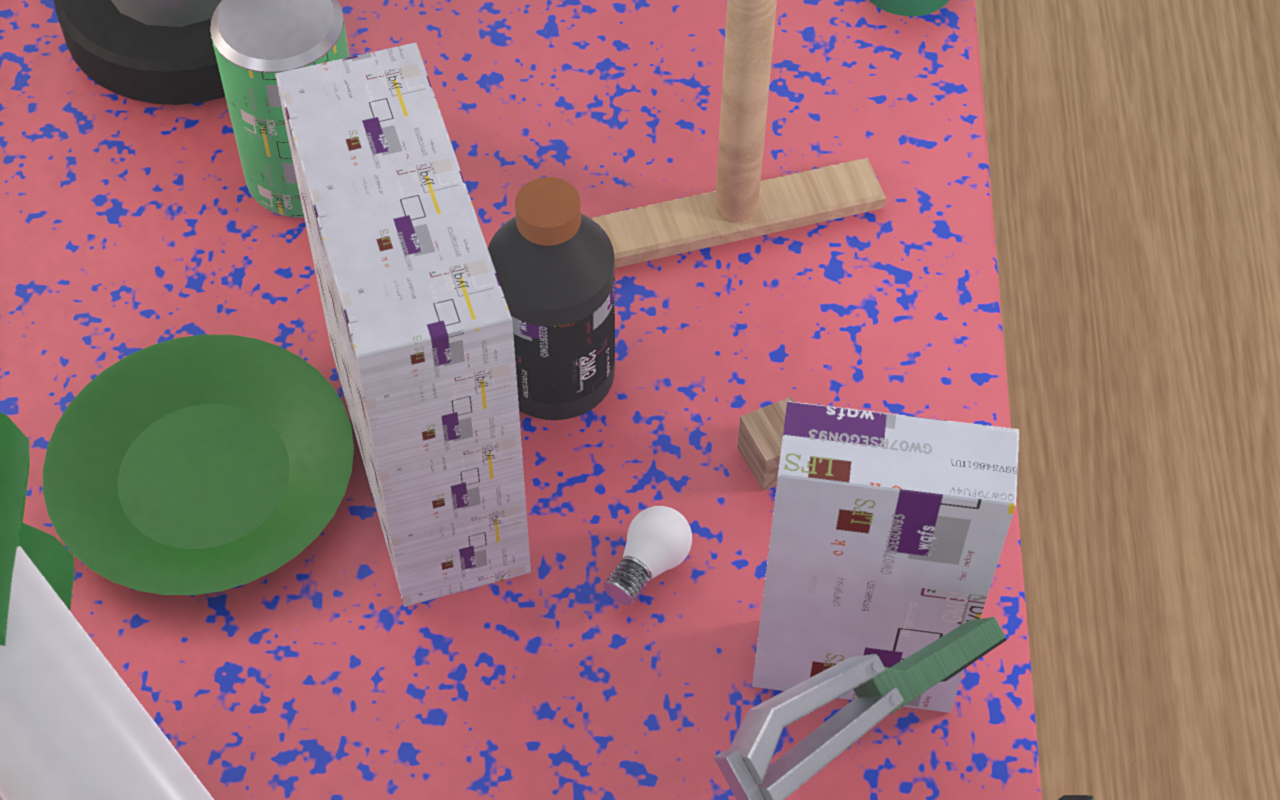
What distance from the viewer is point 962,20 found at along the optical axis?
1.181 metres

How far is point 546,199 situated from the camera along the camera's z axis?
929mm

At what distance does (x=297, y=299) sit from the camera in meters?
1.065

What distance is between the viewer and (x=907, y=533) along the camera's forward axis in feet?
2.654

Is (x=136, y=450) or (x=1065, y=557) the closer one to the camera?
(x=136, y=450)

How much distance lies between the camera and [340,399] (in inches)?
39.67

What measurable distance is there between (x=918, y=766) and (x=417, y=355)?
1.005ft

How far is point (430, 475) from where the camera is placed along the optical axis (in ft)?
2.877

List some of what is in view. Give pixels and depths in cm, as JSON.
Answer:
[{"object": "plate", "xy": [198, 464], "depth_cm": 100.3}, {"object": "box", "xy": [412, 319], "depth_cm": 80.2}]

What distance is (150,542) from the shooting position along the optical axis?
976 mm

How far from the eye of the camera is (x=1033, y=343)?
6.805 feet

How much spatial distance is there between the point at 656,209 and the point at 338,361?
0.654ft

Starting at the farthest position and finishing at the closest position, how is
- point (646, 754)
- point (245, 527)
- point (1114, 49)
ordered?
point (1114, 49)
point (245, 527)
point (646, 754)

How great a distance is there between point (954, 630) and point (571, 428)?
0.846 feet

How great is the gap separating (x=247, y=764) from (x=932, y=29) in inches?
22.70

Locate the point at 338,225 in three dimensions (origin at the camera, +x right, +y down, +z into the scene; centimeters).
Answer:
(-12.3, -7.1, 82.8)

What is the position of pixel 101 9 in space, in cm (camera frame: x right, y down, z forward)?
(-30.1, -21.8, 113.2)

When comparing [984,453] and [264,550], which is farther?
[264,550]
